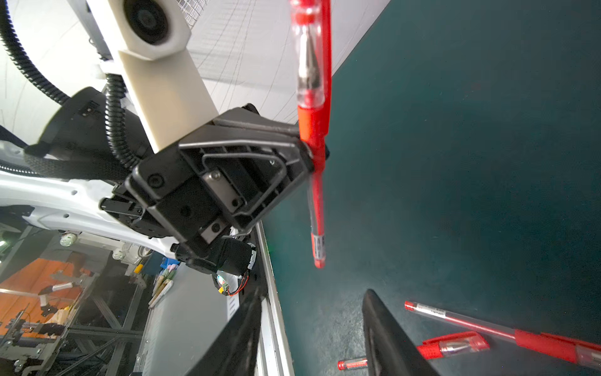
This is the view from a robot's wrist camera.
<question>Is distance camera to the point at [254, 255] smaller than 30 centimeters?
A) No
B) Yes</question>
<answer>A</answer>
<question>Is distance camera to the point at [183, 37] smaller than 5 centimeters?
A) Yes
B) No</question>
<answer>B</answer>
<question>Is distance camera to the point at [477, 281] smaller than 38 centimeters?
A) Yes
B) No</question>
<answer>A</answer>
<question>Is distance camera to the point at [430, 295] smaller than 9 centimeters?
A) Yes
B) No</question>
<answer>B</answer>
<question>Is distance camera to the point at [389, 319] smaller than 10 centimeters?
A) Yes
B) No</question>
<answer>A</answer>
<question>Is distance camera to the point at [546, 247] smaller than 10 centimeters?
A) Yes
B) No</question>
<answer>B</answer>
